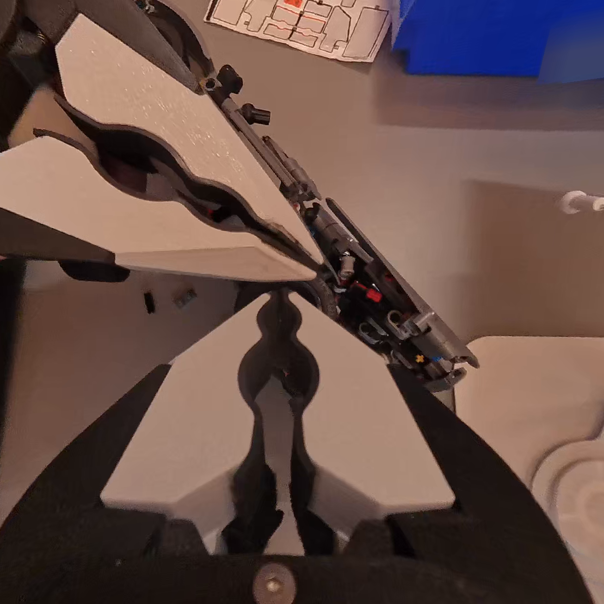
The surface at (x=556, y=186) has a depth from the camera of 12.4 in.
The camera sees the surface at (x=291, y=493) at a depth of 9.2 in.
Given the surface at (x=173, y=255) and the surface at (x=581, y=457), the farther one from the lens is the surface at (x=581, y=457).
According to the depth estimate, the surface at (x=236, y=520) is 9.4 in from the camera.
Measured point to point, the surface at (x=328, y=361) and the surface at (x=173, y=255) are 2.3 in apart.
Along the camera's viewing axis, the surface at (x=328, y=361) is 3.8 in out.
